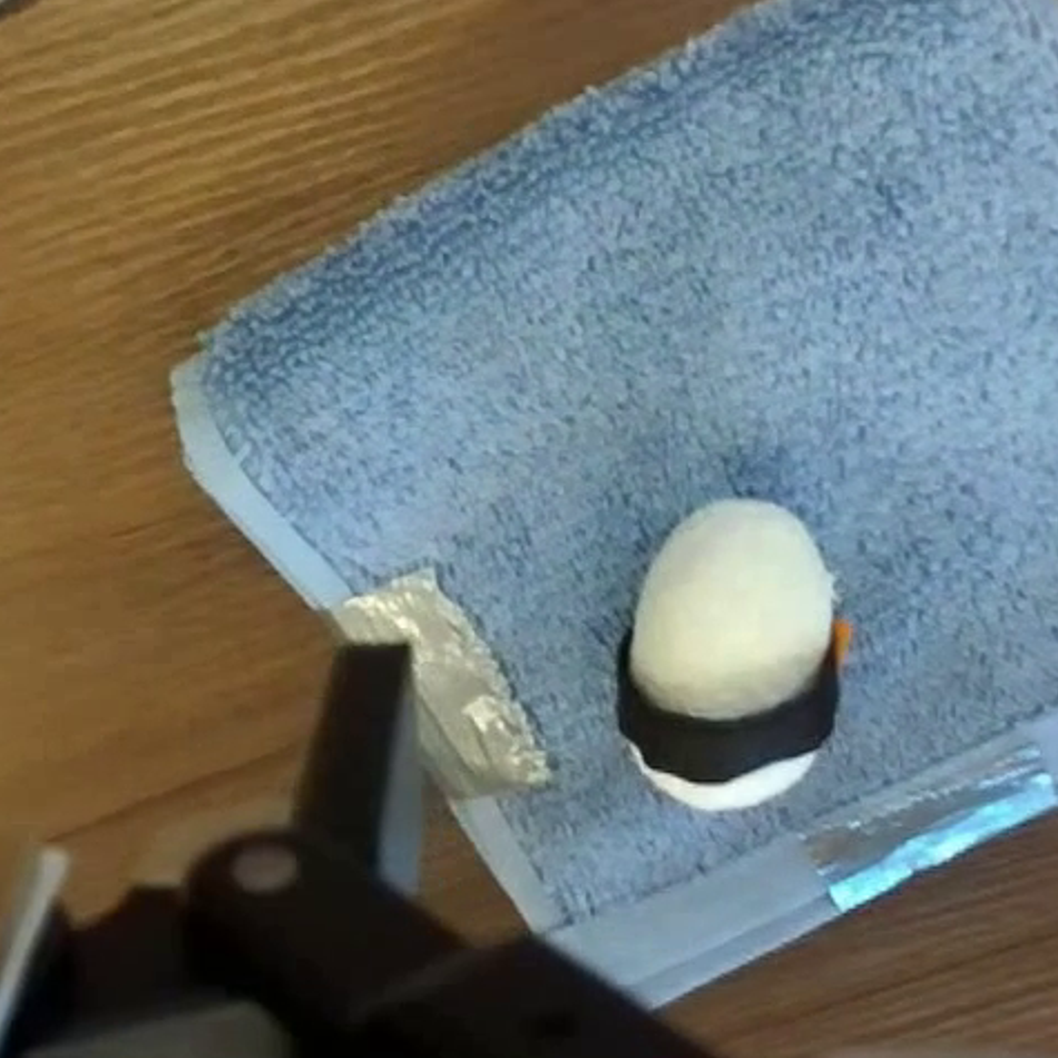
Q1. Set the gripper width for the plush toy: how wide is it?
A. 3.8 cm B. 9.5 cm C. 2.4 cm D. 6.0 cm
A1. A.

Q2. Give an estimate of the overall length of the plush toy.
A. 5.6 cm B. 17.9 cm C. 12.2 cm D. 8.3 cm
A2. A.

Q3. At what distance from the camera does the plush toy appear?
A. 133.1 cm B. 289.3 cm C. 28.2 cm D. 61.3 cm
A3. C.

